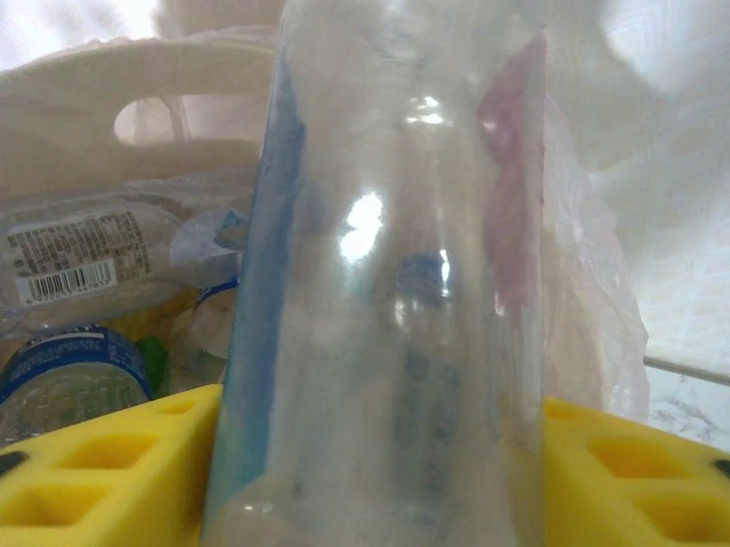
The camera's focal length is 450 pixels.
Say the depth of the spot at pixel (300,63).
9.0 cm.
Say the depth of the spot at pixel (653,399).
57.5 cm.
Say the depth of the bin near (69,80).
17.5 cm.
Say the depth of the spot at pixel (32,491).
5.9 cm.
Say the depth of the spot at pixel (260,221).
8.0 cm.
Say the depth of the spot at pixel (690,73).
27.6 cm.
